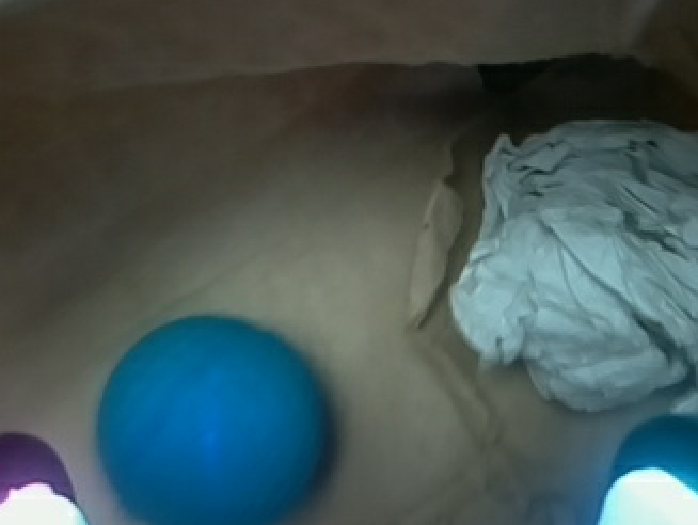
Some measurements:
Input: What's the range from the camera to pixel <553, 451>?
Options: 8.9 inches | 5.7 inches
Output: 5.7 inches
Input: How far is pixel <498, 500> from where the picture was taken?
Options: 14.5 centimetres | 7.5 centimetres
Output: 14.5 centimetres
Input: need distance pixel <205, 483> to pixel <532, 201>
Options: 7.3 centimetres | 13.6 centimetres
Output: 7.3 centimetres
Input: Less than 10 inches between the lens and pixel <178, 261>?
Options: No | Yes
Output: Yes
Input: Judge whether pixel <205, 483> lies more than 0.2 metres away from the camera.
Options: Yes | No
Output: No
